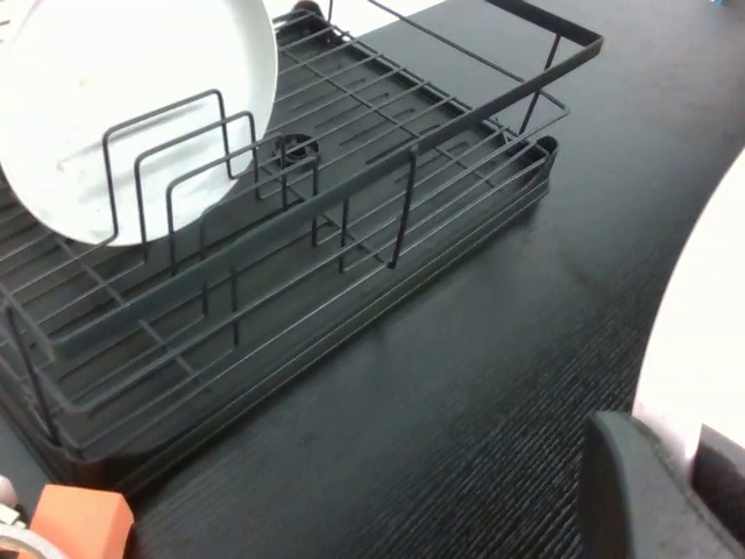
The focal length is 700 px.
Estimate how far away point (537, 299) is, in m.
0.498
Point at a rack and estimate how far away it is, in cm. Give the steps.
Location: (137, 349)
Edge pixels: (209, 91), (370, 320)
Span in pixels = √((370 − 209)² + (320 − 91)²) = 280 px
Physical span ≈ 18.0 cm
Depth = focal length × physical span ÷ span in pixels = 700 × 18.0 ÷ 280 = 45.0 cm
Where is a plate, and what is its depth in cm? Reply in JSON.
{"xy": [89, 64], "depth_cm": 38.3}
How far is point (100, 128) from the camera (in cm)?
40.7
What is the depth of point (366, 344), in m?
0.455
